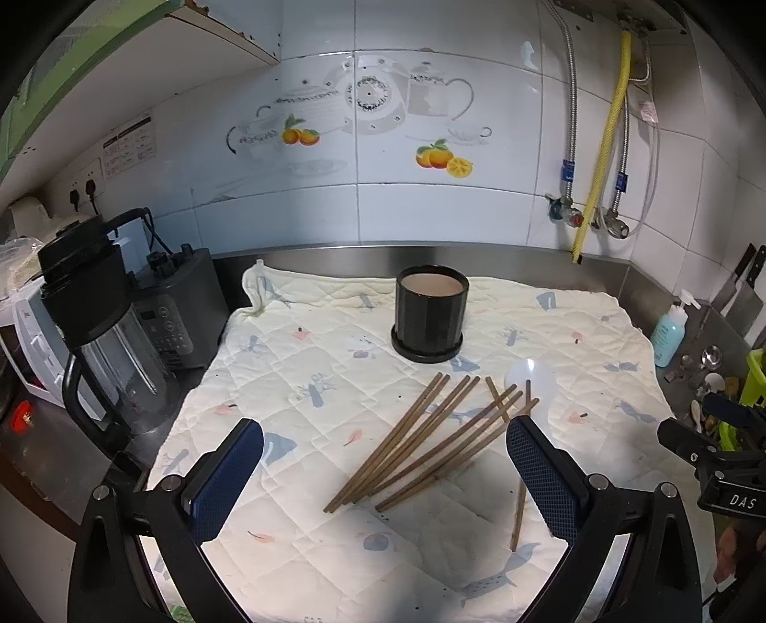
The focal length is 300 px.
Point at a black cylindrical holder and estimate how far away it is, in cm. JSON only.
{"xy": [430, 312], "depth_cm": 37.9}
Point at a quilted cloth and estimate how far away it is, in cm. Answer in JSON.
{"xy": [307, 374], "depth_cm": 40.8}
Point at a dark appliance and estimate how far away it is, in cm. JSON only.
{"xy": [177, 307], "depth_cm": 34.8}
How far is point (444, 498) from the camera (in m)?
0.263
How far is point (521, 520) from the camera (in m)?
0.232
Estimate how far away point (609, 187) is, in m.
0.416
